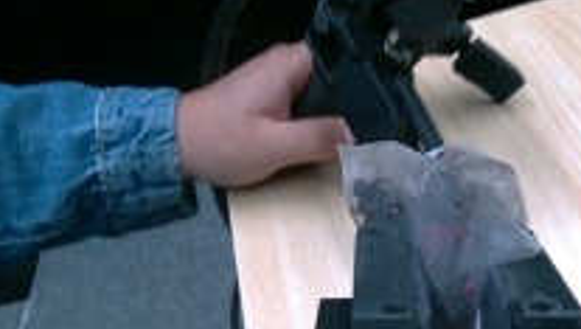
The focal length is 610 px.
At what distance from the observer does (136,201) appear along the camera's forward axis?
0.356 metres

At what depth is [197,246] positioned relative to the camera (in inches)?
52.96

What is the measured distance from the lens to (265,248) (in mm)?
328

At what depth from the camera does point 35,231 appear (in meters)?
0.350

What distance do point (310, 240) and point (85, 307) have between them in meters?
1.088

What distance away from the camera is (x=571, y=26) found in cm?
41.1

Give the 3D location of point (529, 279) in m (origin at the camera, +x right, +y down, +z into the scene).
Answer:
(0.034, 0.016, 0.082)

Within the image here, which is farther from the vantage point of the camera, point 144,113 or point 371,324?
point 144,113

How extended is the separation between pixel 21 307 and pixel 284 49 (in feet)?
3.937

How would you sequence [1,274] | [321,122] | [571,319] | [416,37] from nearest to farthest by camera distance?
[571,319]
[416,37]
[321,122]
[1,274]

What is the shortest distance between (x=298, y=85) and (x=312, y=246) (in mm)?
87

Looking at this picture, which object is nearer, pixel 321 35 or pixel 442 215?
pixel 442 215

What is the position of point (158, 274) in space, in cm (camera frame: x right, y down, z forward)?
(-26.9, 23.0, 131.2)

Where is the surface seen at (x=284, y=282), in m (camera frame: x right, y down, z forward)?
(-0.002, 0.059, 0.307)

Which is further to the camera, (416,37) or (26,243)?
(26,243)

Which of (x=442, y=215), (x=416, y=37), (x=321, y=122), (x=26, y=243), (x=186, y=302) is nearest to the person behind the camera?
(x=442, y=215)

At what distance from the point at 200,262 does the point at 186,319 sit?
141mm

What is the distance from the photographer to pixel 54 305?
4.341 ft

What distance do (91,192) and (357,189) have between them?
255 mm

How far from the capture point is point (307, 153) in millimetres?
330

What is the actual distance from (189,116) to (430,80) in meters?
0.162

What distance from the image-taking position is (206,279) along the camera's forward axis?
1.261 metres

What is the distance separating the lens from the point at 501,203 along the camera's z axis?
0.103 m
